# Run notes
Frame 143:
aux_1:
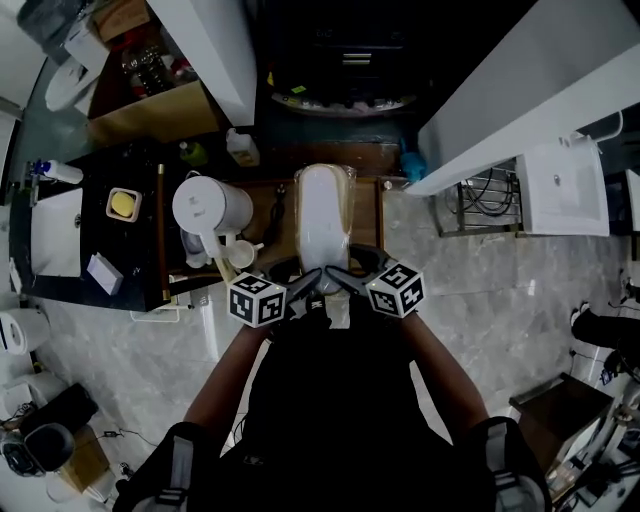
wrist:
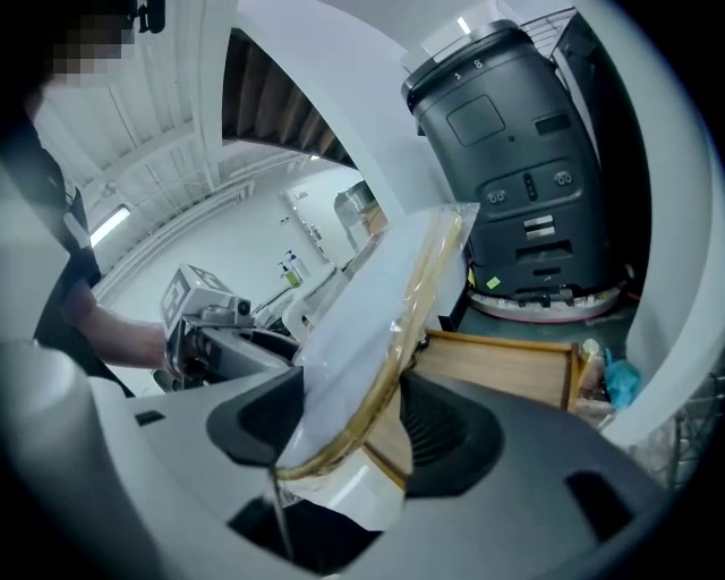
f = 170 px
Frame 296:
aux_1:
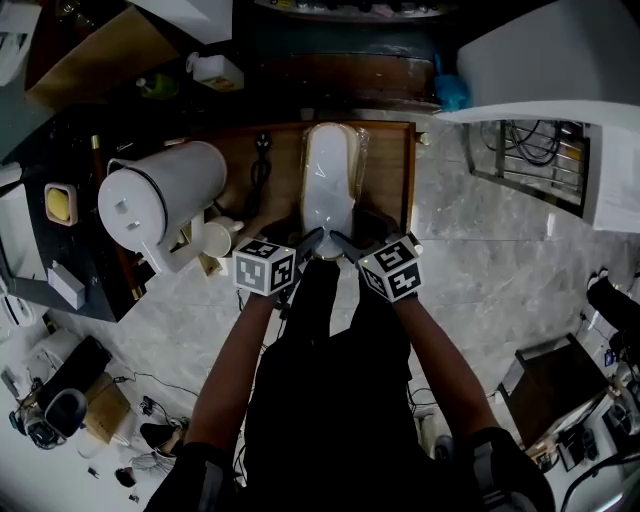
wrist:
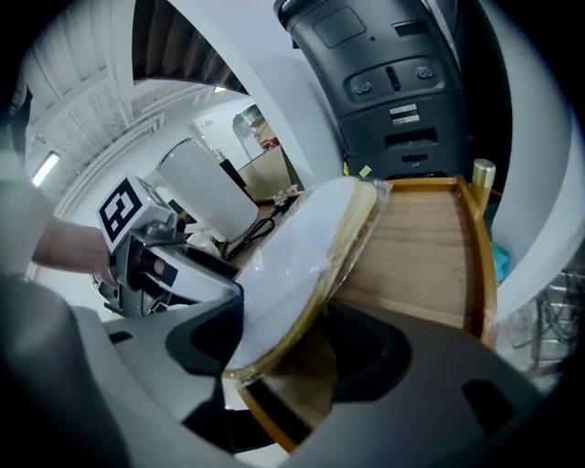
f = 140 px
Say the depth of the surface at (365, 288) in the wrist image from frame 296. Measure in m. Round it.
0.1
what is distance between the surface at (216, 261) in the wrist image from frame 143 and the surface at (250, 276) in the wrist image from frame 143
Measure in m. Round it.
0.6
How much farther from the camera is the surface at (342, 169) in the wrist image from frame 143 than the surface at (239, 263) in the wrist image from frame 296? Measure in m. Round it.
2.8
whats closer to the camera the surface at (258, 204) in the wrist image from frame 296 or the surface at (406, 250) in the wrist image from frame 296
surface at (406, 250) in the wrist image from frame 296
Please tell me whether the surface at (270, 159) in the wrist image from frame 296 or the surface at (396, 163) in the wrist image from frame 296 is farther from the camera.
surface at (270, 159) in the wrist image from frame 296
